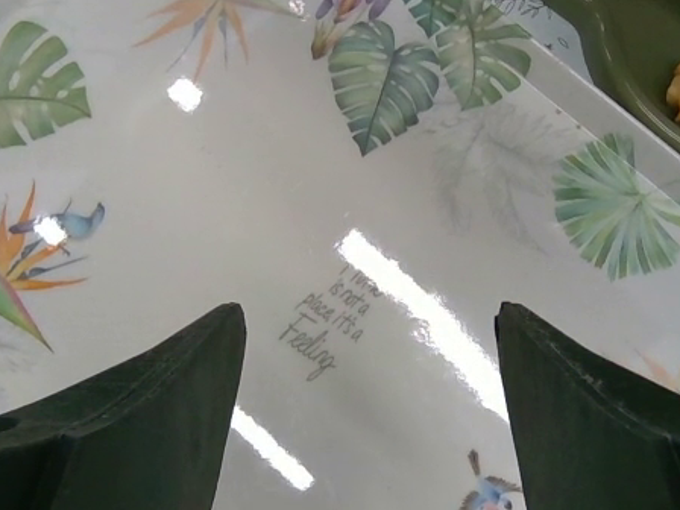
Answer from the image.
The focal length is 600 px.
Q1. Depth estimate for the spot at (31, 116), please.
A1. About 29.5 centimetres.

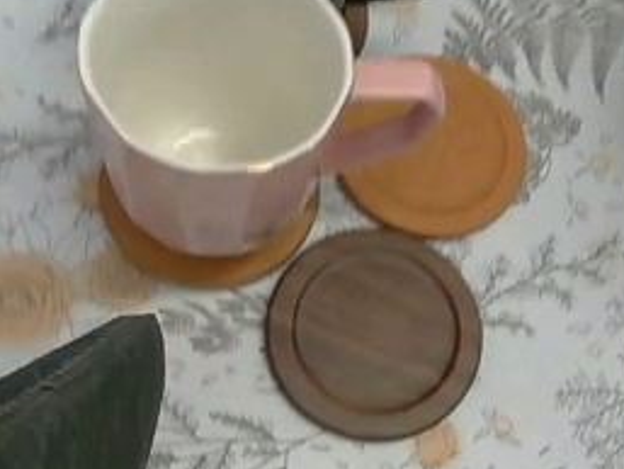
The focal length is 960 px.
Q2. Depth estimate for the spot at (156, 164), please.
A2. About 29.3 centimetres.

